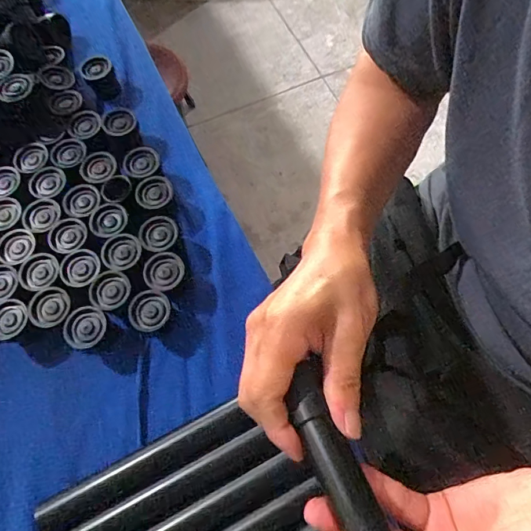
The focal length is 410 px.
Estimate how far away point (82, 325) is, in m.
0.338
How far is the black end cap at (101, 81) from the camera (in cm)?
44.8
